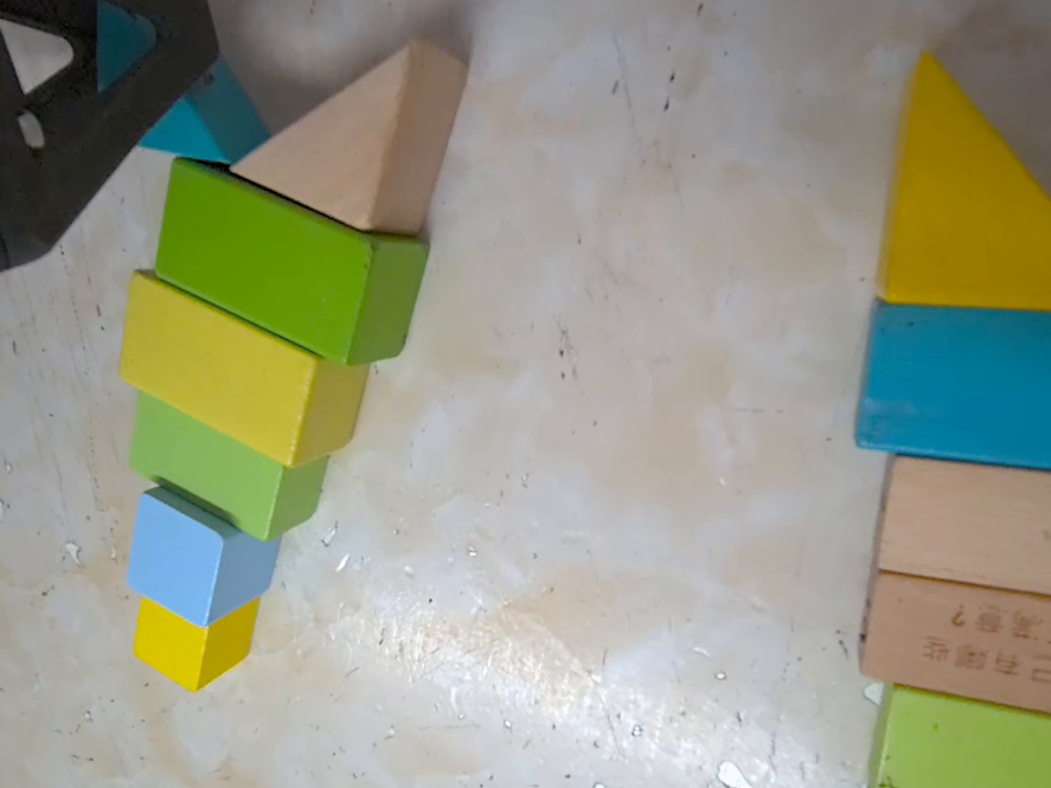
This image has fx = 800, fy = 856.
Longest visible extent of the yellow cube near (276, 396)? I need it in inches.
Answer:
2.6 inches, roughly.
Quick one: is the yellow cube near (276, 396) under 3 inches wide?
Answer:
Yes
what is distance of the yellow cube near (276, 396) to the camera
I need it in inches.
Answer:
8.1 inches or so.
